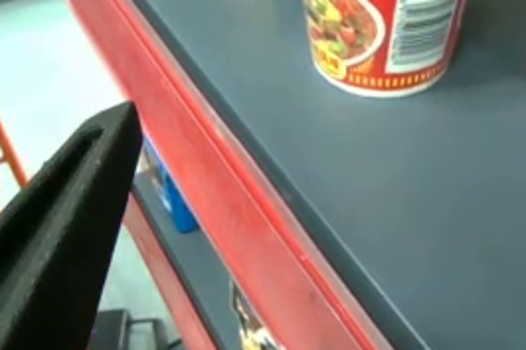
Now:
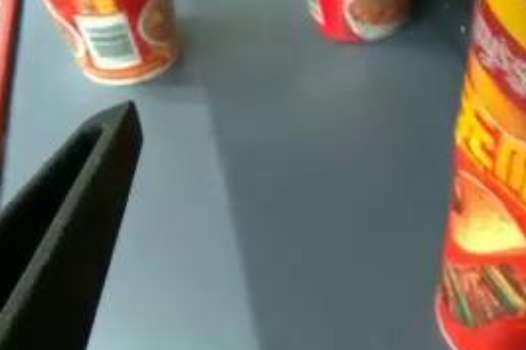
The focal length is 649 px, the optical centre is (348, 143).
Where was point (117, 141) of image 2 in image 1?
on the gripper
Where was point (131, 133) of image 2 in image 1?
on the gripper
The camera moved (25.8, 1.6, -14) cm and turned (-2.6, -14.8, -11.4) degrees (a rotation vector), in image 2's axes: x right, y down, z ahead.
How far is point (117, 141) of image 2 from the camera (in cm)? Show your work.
Match in image 1: it moves with the camera, so can't triangulate
Depth: about 11.0 cm
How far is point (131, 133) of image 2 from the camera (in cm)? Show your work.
Match in image 1: it moves with the camera, so can't triangulate
Depth: about 11.7 cm
